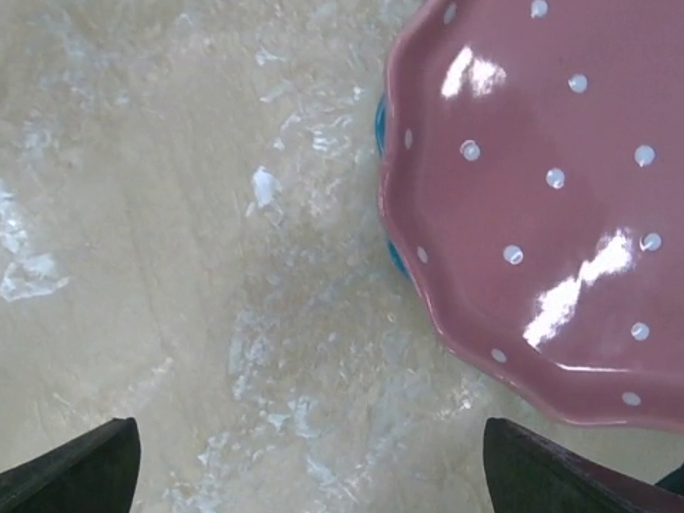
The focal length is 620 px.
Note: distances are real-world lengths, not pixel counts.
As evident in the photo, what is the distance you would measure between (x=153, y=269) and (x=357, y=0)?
0.457ft

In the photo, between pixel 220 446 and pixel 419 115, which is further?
pixel 220 446

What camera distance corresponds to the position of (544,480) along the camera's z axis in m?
0.11

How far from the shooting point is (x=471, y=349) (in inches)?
8.76

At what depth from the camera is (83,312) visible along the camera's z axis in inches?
10.61

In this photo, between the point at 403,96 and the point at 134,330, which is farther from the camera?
the point at 134,330

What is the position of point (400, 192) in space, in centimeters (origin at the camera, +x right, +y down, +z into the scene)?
(2.1, -2.3, 22.3)

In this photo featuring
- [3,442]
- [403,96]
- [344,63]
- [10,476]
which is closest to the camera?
[10,476]

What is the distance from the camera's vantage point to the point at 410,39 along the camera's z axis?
0.21 m

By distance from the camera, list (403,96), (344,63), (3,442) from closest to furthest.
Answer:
(403,96) < (344,63) < (3,442)

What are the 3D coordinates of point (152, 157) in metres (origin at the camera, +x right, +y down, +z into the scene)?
(-0.080, -0.042, 0.260)

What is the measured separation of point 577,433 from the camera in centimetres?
26.6

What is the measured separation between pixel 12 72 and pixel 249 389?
16.9 cm

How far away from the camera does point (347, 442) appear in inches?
10.65

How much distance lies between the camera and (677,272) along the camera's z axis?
0.23 meters

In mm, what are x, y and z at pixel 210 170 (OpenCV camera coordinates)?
(-55, -36, 260)

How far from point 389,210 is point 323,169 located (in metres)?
0.05

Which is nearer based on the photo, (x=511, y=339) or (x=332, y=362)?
(x=511, y=339)

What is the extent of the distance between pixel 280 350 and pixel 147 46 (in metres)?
0.14

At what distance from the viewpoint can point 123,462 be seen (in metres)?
0.13

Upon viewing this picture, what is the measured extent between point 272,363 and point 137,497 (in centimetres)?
9.2

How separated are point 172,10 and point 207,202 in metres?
0.08

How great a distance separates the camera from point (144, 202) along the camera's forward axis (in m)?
0.26
